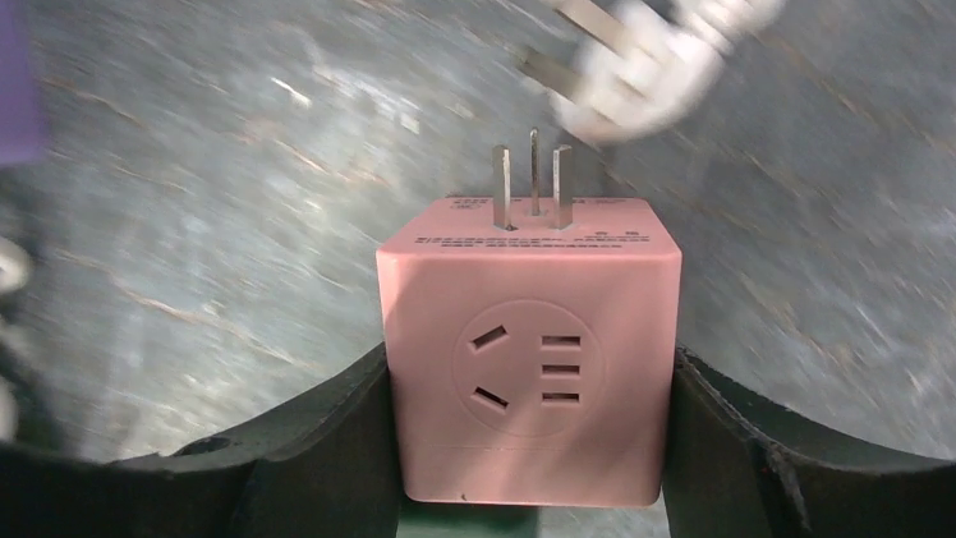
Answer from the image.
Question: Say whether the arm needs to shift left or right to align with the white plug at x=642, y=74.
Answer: right

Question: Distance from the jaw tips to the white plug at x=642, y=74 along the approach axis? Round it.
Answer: 0.03 m

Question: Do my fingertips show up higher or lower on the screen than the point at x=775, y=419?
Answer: higher

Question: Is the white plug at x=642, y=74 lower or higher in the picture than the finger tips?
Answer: higher

